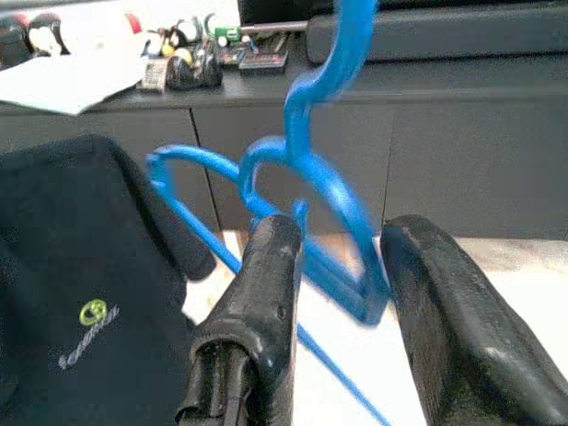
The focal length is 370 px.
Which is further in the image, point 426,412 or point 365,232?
point 365,232

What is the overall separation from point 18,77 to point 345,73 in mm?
928

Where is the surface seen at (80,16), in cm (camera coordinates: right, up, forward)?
(-52.9, 51.3, 94.8)

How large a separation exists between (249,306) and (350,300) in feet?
0.19

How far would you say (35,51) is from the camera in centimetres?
95.8

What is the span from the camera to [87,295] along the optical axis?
349 millimetres

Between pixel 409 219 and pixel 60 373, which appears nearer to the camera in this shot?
pixel 409 219

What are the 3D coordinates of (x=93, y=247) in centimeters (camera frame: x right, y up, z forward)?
(-17.7, -3.2, 34.1)

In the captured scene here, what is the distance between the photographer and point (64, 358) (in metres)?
0.34

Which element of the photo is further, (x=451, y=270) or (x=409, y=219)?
(x=409, y=219)

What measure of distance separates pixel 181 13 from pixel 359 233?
1.07m

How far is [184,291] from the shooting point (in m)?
0.44

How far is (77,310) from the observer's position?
1.131 feet

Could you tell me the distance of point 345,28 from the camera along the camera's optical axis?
7.9cm

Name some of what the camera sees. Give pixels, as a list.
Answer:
- blue plastic hanger (300, 213)

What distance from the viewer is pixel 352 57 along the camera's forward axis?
3.24 inches

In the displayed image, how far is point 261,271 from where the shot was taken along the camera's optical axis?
0.223ft

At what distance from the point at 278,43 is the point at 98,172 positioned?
635 mm
